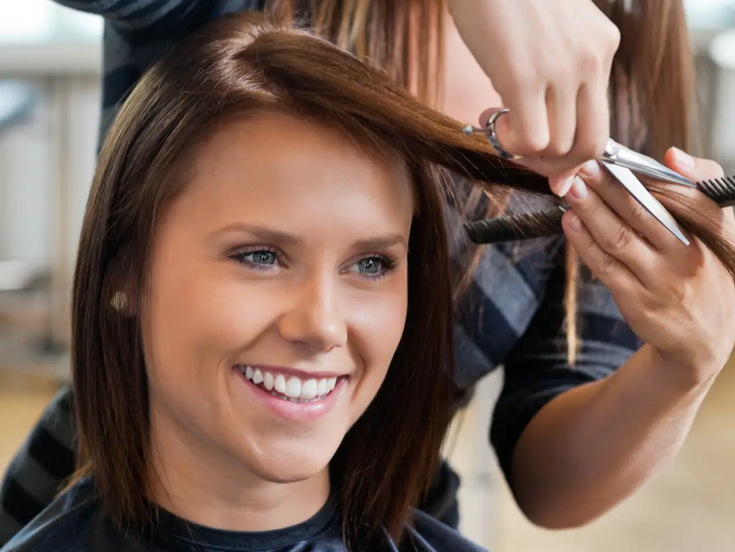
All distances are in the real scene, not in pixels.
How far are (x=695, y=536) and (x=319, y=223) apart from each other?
2.19 meters

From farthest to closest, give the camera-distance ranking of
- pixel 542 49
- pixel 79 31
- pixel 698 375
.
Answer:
1. pixel 79 31
2. pixel 698 375
3. pixel 542 49

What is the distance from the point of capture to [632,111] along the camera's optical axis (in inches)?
39.9

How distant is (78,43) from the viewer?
355 centimetres

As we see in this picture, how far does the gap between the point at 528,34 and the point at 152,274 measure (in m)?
0.35

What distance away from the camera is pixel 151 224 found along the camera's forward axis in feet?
2.89

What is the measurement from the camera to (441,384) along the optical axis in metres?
1.00

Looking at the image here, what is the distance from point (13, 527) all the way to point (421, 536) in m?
0.31

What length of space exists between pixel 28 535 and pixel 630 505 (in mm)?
2194

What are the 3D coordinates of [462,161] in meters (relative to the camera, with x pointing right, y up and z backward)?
(0.06, 0.07, -0.86)

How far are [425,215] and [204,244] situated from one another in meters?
0.16

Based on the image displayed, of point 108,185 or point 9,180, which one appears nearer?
point 108,185

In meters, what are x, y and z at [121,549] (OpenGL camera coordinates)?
(-0.17, -0.19, -0.97)

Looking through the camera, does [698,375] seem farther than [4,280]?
No

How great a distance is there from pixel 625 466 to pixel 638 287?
21cm

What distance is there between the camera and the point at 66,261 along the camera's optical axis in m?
3.65

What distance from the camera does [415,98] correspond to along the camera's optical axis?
0.89 m

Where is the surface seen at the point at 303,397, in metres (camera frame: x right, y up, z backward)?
(-0.04, -0.08, -0.87)

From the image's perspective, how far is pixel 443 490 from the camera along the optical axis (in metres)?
1.10

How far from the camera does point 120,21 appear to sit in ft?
2.84

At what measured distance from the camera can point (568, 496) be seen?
3.29ft

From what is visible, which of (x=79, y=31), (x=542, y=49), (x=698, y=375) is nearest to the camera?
(x=542, y=49)

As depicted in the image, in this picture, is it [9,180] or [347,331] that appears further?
[9,180]
